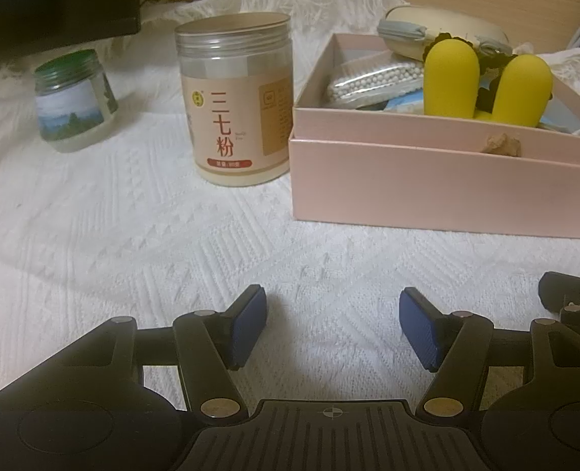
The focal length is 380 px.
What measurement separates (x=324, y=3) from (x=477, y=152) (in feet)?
0.861

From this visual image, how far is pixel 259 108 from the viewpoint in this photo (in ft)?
0.713

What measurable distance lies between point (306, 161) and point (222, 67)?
0.245 feet

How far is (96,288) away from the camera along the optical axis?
181 millimetres

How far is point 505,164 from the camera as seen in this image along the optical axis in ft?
0.555

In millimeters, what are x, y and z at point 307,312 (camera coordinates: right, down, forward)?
(8, 35, 168)

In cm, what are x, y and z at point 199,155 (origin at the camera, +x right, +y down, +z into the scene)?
(-6.1, -5.2, 24.2)

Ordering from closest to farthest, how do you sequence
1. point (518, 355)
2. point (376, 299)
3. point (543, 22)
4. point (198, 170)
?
point (518, 355) → point (376, 299) → point (198, 170) → point (543, 22)

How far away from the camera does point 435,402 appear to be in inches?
2.50

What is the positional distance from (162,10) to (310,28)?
17.1 cm

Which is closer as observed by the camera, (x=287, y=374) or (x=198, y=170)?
(x=287, y=374)

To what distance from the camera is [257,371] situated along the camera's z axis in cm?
14.6

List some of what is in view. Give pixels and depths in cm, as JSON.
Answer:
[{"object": "small green-lidded jar", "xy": [75, 100], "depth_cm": 27.7}, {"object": "yellow two-eared soft toy", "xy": [451, 82], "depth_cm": 19.4}, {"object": "pink box", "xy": [457, 196], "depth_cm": 18.8}, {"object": "cream pouch", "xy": [431, 32], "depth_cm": 20.3}, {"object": "bead bag", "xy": [375, 80], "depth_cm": 25.1}]

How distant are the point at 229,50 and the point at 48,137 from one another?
0.215 meters

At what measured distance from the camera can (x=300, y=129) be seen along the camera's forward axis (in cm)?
18.3

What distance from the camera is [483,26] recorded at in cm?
19.8

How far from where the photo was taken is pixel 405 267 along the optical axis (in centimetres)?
18.6

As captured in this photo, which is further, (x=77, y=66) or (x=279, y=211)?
(x=77, y=66)
